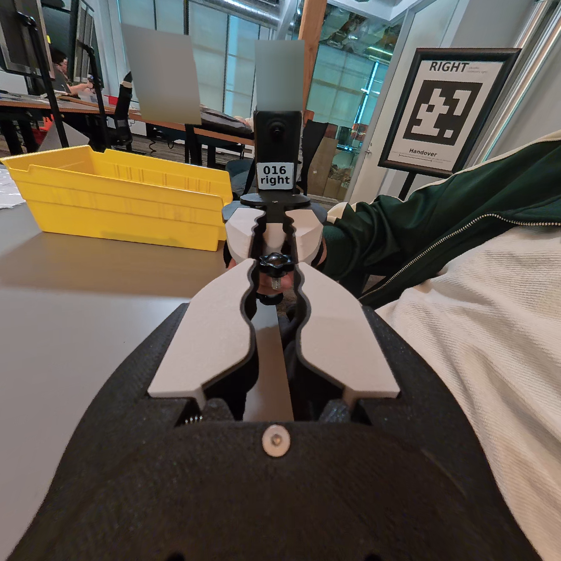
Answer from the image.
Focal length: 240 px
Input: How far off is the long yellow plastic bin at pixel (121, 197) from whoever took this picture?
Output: 345 mm.
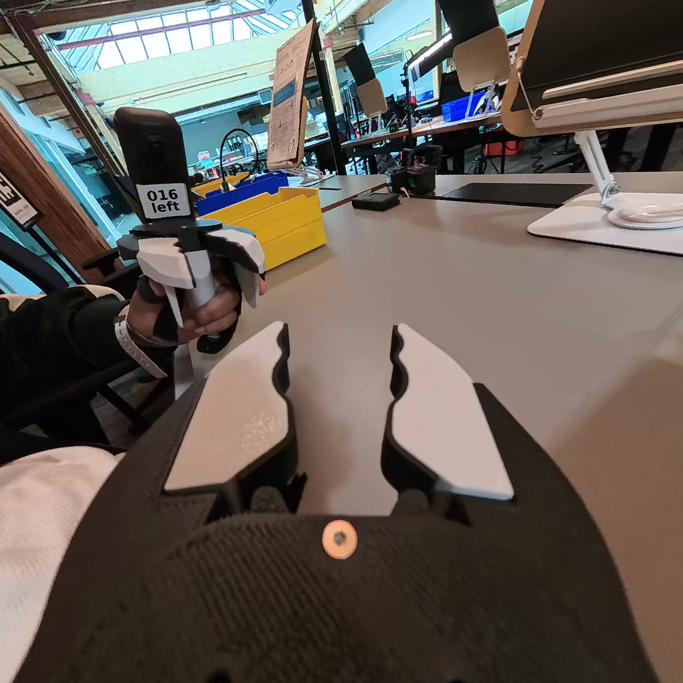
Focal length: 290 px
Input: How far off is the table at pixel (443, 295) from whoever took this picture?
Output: 343 mm.
